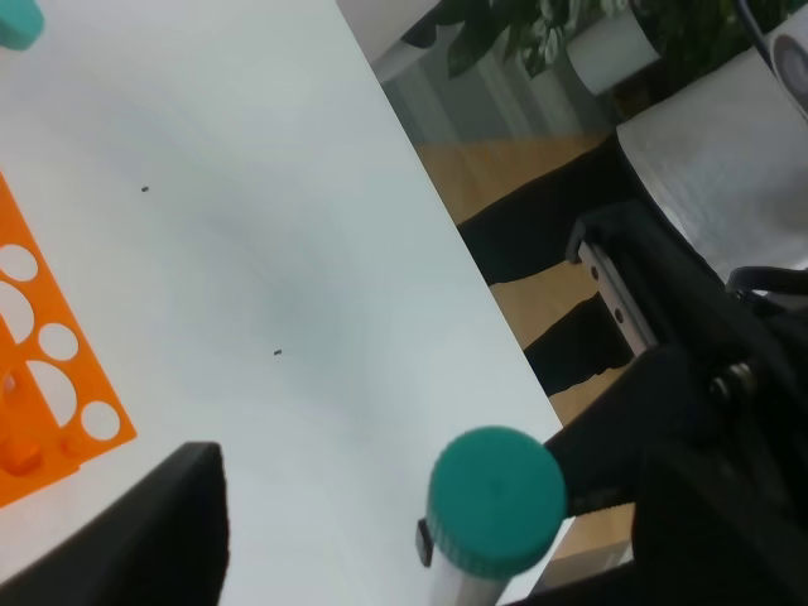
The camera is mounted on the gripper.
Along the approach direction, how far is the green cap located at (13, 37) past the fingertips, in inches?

about 12 inches

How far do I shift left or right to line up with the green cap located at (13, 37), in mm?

200 millimetres left

